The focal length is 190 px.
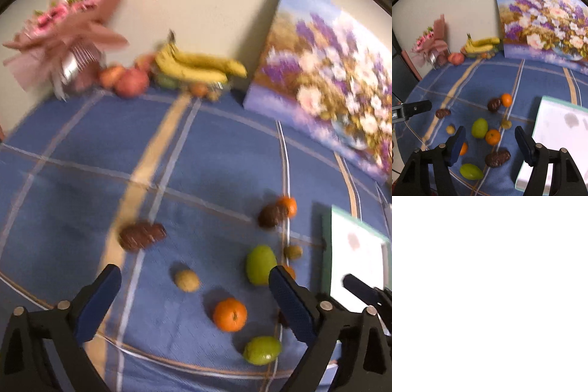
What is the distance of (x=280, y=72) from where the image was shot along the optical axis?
1.040 feet

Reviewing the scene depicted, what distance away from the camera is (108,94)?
353 millimetres

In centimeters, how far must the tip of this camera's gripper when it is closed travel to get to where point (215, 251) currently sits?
9.8

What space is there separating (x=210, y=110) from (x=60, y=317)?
0.401 metres

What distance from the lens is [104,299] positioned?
7.6 centimetres

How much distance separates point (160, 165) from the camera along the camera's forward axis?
26.7 cm

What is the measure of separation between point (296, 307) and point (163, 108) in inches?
14.81

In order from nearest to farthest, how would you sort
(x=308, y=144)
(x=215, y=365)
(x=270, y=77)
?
1. (x=215, y=365)
2. (x=270, y=77)
3. (x=308, y=144)

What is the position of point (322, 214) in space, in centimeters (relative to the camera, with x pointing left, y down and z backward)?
(-23.5, 2.9, -28.4)

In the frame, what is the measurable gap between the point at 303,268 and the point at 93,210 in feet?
1.016

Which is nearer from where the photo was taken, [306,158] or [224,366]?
[224,366]

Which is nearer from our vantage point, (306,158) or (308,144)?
(306,158)

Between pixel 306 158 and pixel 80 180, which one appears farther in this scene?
pixel 306 158

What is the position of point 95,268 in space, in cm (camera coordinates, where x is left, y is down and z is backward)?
(11.9, 8.2, -18.1)

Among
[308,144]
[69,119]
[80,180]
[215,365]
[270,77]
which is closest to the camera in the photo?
[215,365]

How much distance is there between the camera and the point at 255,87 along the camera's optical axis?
357mm

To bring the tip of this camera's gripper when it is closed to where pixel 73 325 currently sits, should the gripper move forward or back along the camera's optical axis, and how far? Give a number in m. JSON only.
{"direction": "back", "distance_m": 0.079}

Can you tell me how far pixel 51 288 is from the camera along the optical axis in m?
0.153

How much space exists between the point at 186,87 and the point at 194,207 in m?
0.299

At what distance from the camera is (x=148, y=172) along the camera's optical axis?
25.7 centimetres

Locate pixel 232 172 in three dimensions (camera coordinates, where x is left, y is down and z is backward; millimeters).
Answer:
(-57, -37, -286)

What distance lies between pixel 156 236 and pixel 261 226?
0.145 metres

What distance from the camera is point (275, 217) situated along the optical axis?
0.743 ft

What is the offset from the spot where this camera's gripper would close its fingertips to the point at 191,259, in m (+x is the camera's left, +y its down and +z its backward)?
(0.003, 0.028, -0.083)

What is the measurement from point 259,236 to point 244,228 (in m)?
0.025

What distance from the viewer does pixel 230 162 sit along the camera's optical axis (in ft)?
0.969

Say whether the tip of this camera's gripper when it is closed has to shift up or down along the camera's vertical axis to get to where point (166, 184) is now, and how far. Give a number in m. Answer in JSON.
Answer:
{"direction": "up", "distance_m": 0.062}
